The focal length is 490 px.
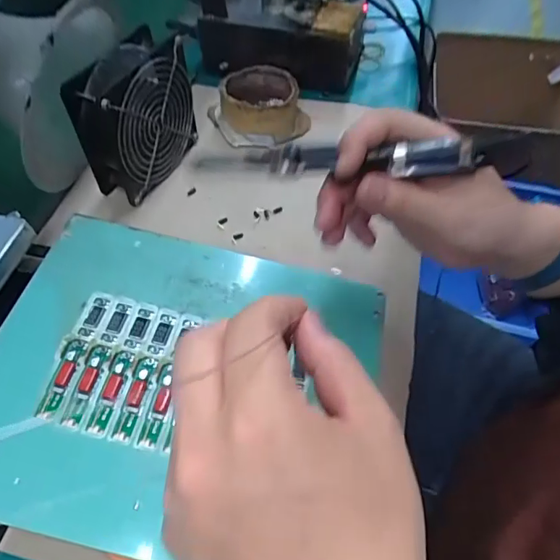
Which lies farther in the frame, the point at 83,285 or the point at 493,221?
the point at 83,285

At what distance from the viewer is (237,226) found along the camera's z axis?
45.9 cm

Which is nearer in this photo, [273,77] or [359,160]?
[359,160]

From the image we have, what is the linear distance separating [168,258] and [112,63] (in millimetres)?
183

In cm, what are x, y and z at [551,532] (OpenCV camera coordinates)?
(16.1, 14.9, 29.0)

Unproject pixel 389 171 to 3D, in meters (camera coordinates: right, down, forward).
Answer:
(0.067, -0.066, 0.298)

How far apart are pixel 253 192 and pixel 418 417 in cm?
26.6

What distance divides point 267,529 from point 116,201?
0.400 m

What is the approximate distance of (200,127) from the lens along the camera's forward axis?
532 millimetres

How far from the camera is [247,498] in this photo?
15.2 cm

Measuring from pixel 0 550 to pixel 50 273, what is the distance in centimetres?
18.3

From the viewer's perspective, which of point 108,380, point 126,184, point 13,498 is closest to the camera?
point 13,498

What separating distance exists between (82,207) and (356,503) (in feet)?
1.428

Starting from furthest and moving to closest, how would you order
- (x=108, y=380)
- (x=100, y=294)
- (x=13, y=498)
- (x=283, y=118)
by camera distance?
(x=283, y=118) → (x=100, y=294) → (x=108, y=380) → (x=13, y=498)

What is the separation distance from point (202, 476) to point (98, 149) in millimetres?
359

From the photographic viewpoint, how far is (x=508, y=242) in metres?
0.313

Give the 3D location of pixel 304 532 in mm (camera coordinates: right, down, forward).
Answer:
(8, 78, 152)

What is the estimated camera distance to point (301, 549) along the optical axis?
15.2 cm

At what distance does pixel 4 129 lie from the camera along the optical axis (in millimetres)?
441

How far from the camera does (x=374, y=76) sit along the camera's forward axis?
598mm

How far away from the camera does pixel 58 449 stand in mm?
297

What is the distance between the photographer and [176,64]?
0.452 m

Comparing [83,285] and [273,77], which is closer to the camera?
[83,285]
